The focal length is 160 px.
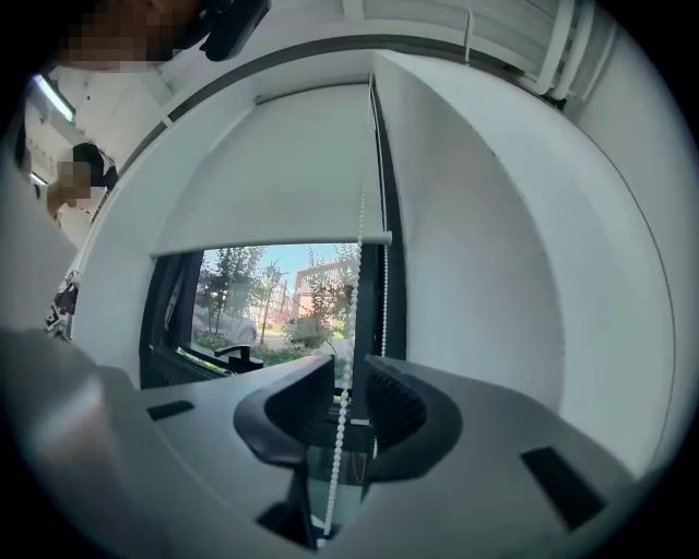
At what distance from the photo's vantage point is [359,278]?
317mm

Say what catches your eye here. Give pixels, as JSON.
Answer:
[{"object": "white roller blind", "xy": [274, 180]}, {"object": "white bead chain", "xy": [360, 209]}]

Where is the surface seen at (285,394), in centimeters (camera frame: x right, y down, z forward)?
(-2.7, 4.9, 5.7)

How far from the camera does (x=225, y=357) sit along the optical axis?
0.391m

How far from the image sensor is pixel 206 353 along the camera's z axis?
15.95 inches

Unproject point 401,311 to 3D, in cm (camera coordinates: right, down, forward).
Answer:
(8.1, 5.5, 25.0)

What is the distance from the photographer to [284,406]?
0.056 metres

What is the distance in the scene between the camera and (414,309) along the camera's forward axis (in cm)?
22.5

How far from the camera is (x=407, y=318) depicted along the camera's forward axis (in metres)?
0.246

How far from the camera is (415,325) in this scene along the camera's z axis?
21.5 cm

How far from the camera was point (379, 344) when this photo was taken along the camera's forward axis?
0.278 metres
